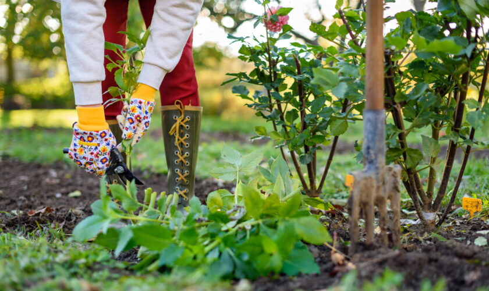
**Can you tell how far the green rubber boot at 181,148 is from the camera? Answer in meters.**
Roughly 1.93 m.

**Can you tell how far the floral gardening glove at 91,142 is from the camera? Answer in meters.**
Roughly 1.66 m.

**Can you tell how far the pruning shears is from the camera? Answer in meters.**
Roughly 1.69 m.

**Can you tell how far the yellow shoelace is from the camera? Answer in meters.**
Roughly 1.90 m.

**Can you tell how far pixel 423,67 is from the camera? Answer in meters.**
Roughly 1.58 m.

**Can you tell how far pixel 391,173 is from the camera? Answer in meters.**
Roughly 1.42 m.

